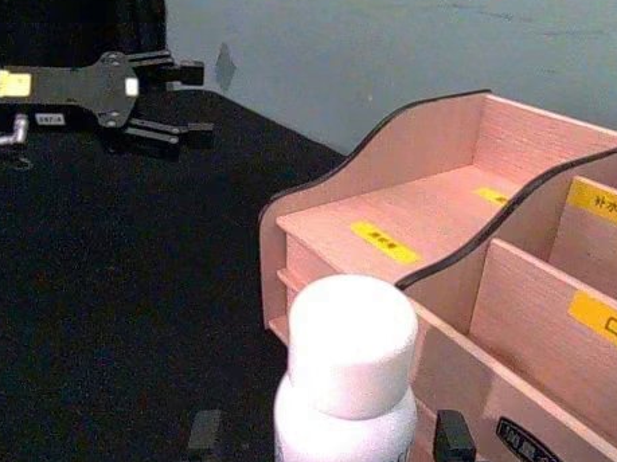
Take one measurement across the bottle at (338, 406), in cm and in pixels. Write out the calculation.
Actual span ≈ 4.1 cm
Opposite edges: (274, 406), (415, 408)
Span in the image = √((415 − 274)² + (408 − 406)²) = 141 px
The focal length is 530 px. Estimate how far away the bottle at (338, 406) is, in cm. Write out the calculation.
Distance from the camera = focal length × actual span ÷ span in the image = 530 × 4.1 ÷ 141 = 15.4 cm
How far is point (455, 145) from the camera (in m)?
0.380
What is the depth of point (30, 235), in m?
0.465
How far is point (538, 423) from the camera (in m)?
0.191
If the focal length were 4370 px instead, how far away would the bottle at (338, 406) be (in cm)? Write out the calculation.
Distance from the camera = focal length × actual span ÷ span in the image = 4370 × 4.1 ÷ 141 = 127.1 cm
